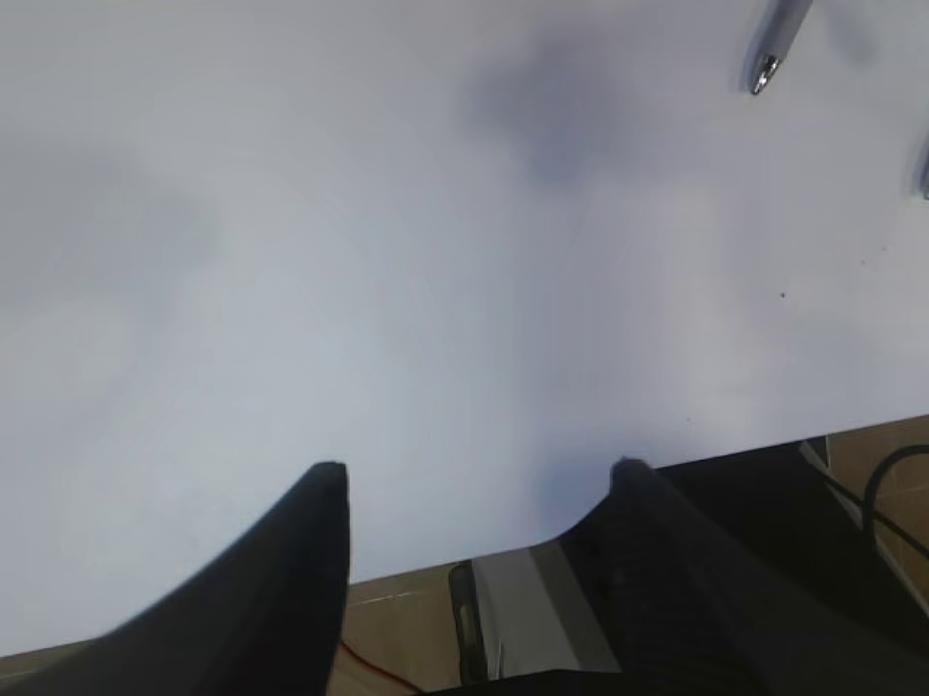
State the up/down offset of the pen at (781, 32) from the gripper's pointing line in the gripper frame. I need it in centimeters. No need to be exact. Don't use digits.

Up by eight centimetres.

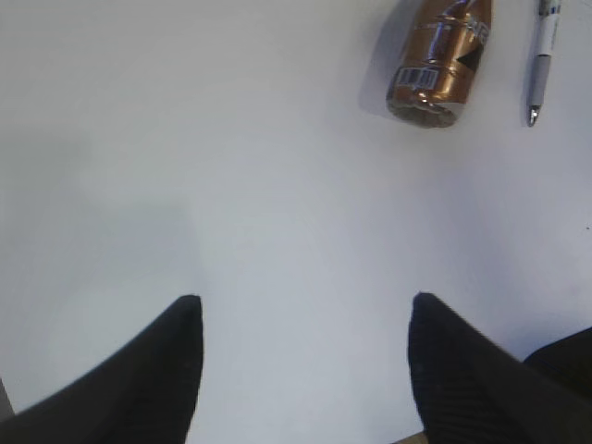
State the up/down offset of the pen at (546, 14) from the gripper's pointing line in the gripper frame. I need it in centimeters. No need to be exact. Don't use digits.

Up by eight centimetres.

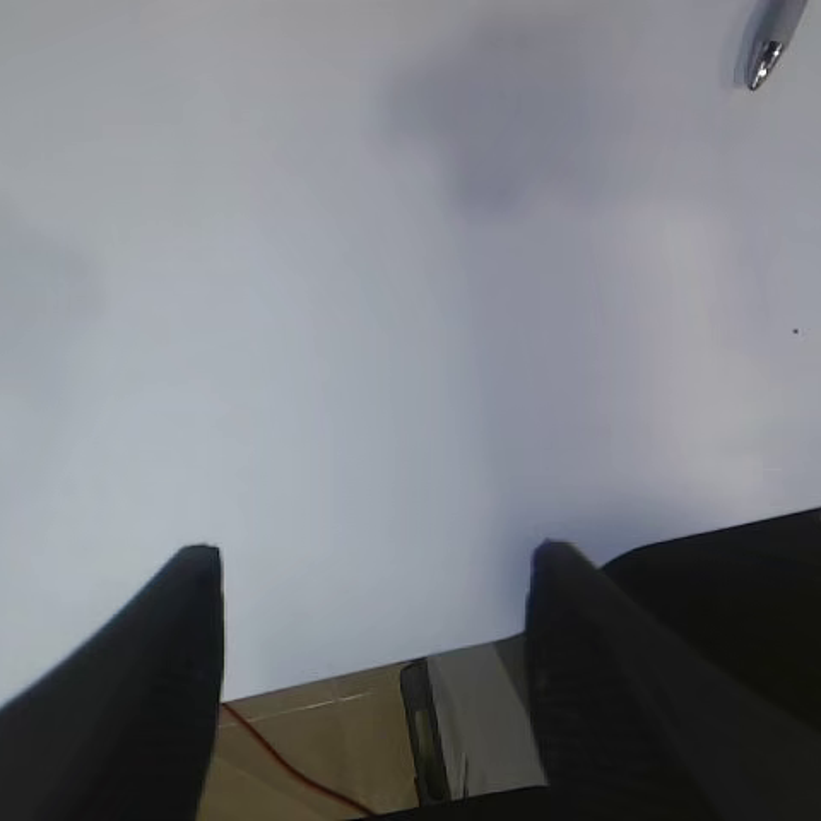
State the up/down offset of the pen from the gripper's pointing line in the gripper frame. I need it in centimeters. No need to be exact. Don't use digits.

Up by eight centimetres.

